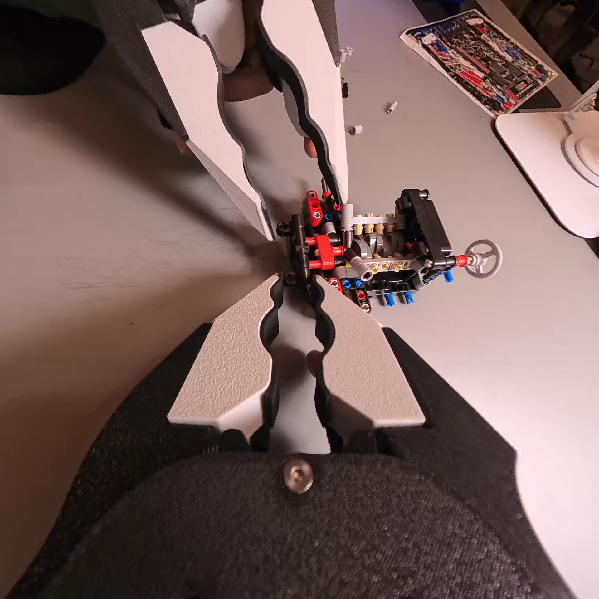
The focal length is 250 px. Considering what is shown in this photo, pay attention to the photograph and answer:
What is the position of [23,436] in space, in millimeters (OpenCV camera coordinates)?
(-130, 65, 119)

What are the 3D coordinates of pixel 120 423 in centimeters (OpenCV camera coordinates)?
(-4.4, 3.1, 6.2)

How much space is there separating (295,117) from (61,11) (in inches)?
7.13

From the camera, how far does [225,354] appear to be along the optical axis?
0.082 m

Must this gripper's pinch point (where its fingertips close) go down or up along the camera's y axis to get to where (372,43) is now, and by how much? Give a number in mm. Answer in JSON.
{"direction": "up", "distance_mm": 286}

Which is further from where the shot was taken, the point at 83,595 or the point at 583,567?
the point at 583,567

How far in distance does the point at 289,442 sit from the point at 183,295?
0.350 ft

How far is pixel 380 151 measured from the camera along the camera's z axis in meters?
0.235

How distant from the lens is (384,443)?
6.2 cm

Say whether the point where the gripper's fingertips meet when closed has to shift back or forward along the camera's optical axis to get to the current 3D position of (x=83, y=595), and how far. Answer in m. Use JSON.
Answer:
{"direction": "back", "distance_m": 0.116}

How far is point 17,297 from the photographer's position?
5.41 inches

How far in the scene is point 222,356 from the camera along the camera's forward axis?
8.1 centimetres

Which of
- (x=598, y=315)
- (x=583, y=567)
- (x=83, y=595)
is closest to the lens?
(x=83, y=595)

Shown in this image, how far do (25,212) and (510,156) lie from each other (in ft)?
1.402

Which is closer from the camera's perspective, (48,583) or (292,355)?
(48,583)

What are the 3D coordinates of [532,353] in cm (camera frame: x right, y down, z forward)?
(17.7, 4.1, 19.1)

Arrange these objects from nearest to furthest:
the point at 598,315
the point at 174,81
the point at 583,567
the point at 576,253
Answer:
the point at 174,81, the point at 583,567, the point at 598,315, the point at 576,253

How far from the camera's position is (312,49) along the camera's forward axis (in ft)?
0.387

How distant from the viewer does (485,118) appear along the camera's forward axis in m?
0.288

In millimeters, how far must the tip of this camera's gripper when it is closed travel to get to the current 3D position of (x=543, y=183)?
296

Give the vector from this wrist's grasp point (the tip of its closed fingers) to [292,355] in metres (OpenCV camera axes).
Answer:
(-0.005, 0.049, 0.004)

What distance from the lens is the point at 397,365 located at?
79 millimetres

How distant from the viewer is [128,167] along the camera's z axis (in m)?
0.178

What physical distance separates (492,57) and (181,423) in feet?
1.770

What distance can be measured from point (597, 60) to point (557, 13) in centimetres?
36.8

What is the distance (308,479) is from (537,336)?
0.237 metres
